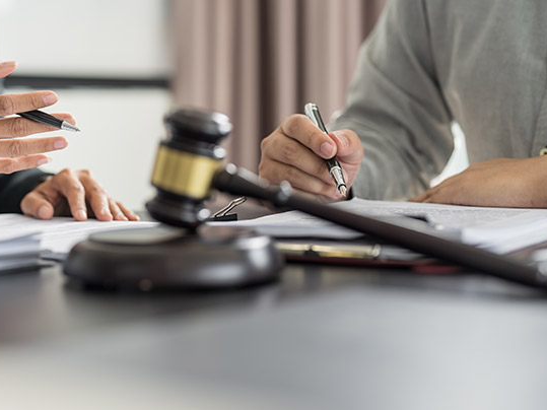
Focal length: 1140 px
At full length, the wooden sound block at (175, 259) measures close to 12 cm.
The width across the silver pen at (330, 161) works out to 1 cm.
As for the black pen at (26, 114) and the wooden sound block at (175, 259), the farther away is the black pen.
